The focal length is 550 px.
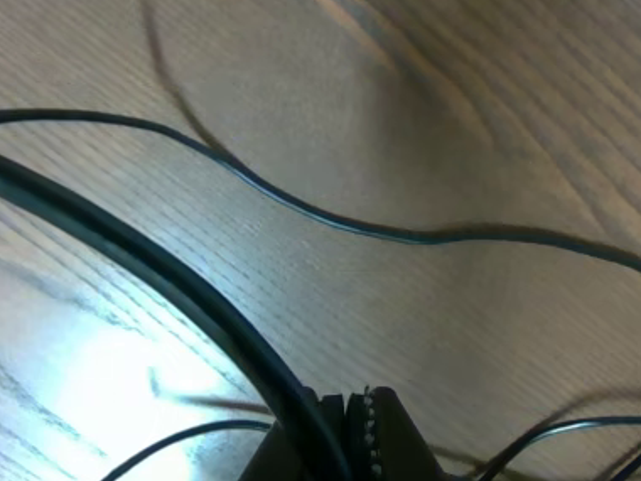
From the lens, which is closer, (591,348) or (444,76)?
(444,76)

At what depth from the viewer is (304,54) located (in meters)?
0.273

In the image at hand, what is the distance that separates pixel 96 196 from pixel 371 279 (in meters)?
0.145

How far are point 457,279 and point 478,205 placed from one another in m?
0.041

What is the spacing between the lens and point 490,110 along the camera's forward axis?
280mm

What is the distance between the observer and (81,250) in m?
0.281

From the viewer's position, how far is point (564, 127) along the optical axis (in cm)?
28.3

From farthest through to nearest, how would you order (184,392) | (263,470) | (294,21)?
(184,392)
(294,21)
(263,470)

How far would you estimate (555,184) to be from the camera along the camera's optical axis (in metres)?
0.286

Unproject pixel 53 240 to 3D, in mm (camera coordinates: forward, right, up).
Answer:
(279, -134, 0)

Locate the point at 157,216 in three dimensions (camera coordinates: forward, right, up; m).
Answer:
(0.280, -0.082, 0.012)

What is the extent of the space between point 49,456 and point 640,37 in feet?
1.249

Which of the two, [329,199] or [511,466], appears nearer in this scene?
[329,199]

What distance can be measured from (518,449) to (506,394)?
0.034 meters

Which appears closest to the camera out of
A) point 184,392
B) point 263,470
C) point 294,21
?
point 263,470

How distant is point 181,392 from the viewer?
0.957 feet

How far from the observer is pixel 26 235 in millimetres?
278

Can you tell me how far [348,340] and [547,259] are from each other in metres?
0.116

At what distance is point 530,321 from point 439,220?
7.6 centimetres

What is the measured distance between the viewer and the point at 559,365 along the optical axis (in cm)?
29.8

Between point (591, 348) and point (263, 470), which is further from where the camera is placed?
point (591, 348)

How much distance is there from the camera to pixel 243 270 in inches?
11.22

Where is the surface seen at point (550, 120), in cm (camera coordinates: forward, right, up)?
(28.2, 12.2, 6.3)
